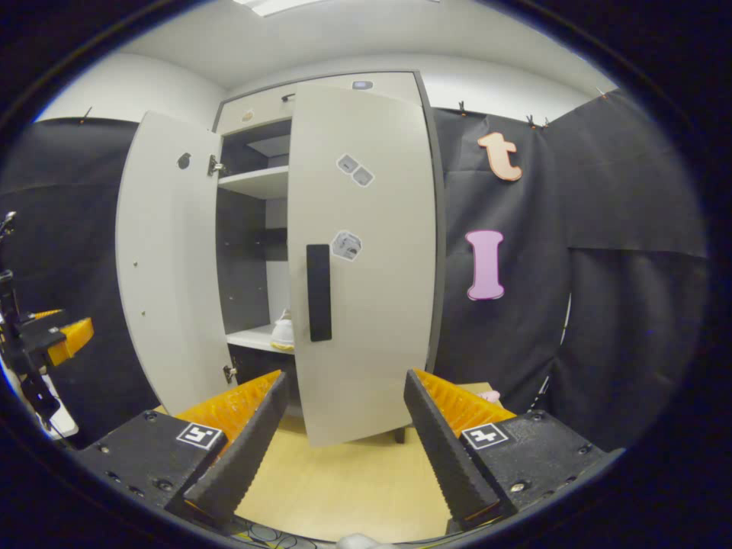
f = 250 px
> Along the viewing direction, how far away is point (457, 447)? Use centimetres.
Approximately 6.4 centimetres.
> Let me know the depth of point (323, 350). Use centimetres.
Approximately 37.5 centimetres.
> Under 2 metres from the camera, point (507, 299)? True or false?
True.
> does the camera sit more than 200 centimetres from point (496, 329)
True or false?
False.
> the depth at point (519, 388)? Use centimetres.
Approximately 93.4 centimetres.
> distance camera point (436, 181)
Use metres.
Approximately 0.402 metres.
